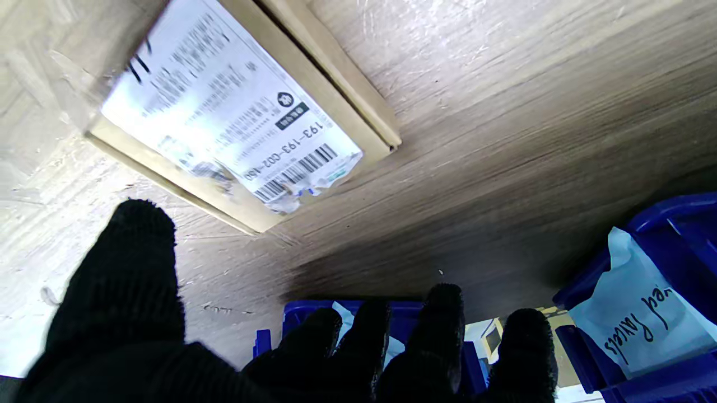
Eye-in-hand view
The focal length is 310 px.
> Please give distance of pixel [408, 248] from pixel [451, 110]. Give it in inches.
5.4 inches
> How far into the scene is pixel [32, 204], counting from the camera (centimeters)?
21.8 centimeters
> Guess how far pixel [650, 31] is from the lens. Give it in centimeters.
14.8 centimeters
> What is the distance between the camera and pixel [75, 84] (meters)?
0.154 meters
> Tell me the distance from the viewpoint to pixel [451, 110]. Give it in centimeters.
17.8 centimeters
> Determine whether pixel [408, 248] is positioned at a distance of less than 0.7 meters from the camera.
yes
